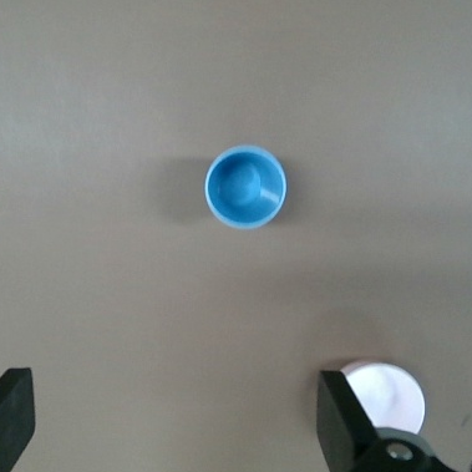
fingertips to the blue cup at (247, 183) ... 448 mm
